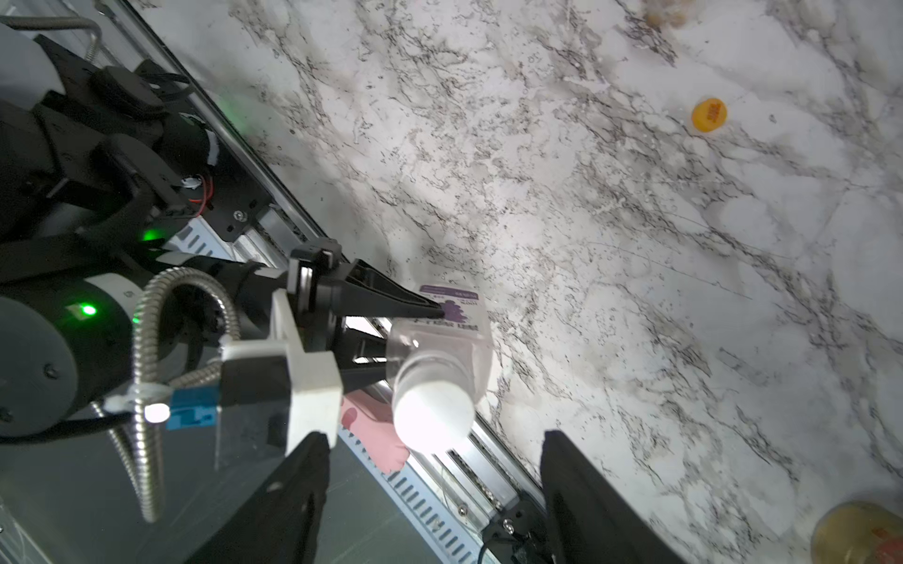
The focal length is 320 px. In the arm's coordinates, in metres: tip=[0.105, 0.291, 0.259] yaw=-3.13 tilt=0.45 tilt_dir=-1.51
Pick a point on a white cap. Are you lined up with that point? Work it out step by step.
White cap: pixel (434, 412)
Going straight down, the gripper lands at: (444, 390)
Gap right in the picture ≈ -0.005 m
Gap up in the picture ≈ -0.010 m
Picture right, in the arm's axes = (cos(yaw), sin(yaw)) = (cos(-3.13), sin(-3.13)) = (-1.000, -0.012)
Picture up, in the arm's axes = (-sin(yaw), cos(yaw)) = (0.012, -1.000)
Move = gap right × picture right + gap up × picture up = -0.005 × (-1.000, -0.012) + (-0.010) × (0.012, -1.000) = (0.005, 0.010) m
Goal = tip + move = (0.105, 0.291) + (0.005, 0.010) = (0.110, 0.301) m
Length of the move = √(0.005² + 0.010²) = 0.011 m
Lined up (within 0.02 m)? 0.011 < 0.02, so yes
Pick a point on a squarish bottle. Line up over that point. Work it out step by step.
Squarish bottle: pixel (428, 355)
Going straight down, the gripper lands at: (444, 390)
Gap right in the picture ≈ -0.009 m
Gap up in the picture ≈ 0.011 m
Picture right, in the arm's axes = (cos(yaw), sin(yaw)) = (cos(-3.13), sin(-3.13)) = (-1.000, -0.012)
Picture up, in the arm's axes = (-sin(yaw), cos(yaw)) = (0.012, -1.000)
Move = gap right × picture right + gap up × picture up = -0.009 × (-1.000, -0.012) + 0.011 × (0.012, -1.000) = (0.009, -0.011) m
Goal = tip + move = (0.105, 0.291) + (0.009, -0.011) = (0.114, 0.280) m
Length of the move = √(0.009² + (-0.011)²) = 0.014 m
Lined up before moving (within 0.02 m)? 0.014 < 0.02, so yes
